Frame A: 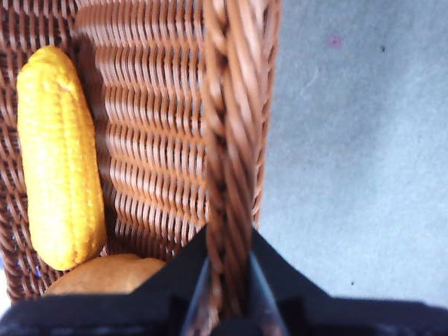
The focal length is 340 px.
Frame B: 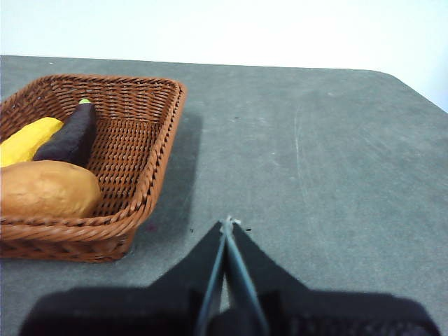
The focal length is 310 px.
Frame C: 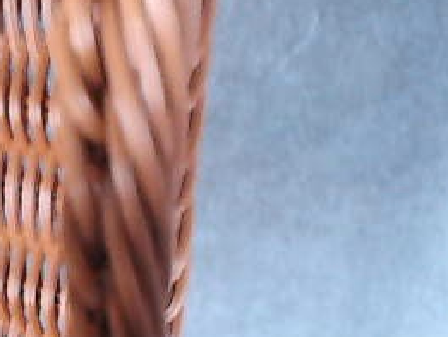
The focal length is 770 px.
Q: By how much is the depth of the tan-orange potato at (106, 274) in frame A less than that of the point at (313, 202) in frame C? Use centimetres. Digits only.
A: 11.3
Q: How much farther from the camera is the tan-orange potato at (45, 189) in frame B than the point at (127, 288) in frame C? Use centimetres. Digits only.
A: 12.9
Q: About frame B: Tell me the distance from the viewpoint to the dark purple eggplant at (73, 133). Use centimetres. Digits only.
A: 31.9
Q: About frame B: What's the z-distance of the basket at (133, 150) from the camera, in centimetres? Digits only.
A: 37.5
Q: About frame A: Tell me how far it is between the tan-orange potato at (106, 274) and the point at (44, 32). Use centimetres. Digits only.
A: 15.8
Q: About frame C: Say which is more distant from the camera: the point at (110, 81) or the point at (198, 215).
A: point at (198, 215)
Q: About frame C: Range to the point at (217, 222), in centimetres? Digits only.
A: 31.0
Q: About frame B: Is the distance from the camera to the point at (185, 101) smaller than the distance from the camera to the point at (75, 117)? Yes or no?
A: no
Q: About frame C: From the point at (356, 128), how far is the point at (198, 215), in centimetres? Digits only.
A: 6.9
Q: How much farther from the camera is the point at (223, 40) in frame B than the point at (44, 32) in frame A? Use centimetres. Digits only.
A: 47.0
